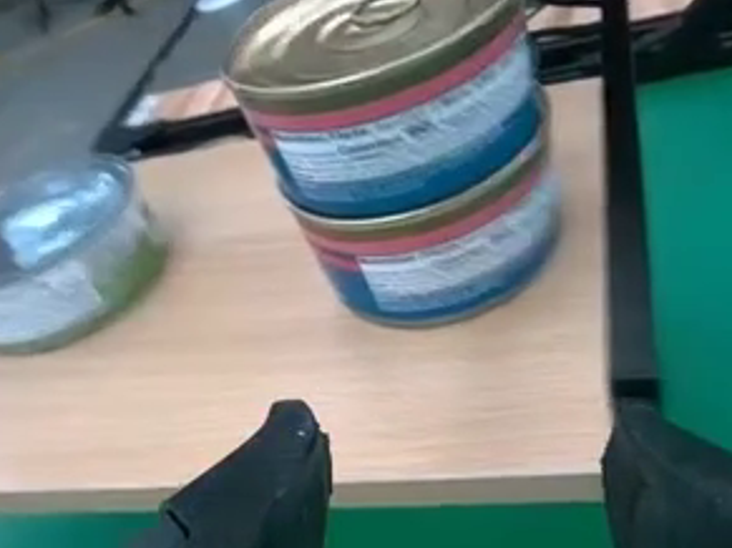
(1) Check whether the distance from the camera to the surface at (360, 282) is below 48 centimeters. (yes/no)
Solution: yes
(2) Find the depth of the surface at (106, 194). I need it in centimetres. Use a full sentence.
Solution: The surface at (106, 194) sits 31.7 centimeters from the camera.
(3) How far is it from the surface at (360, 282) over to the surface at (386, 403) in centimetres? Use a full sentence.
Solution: Taking depth into account, the surface at (360, 282) and the surface at (386, 403) are 3.8 centimeters apart.
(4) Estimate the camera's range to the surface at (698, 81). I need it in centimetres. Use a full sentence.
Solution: The surface at (698, 81) lies at roughly 59.0 centimeters from the camera.
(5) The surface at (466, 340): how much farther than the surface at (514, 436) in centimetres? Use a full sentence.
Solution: The range offset of the surface at (466, 340) beyond the surface at (514, 436) is 3.4 centimeters.
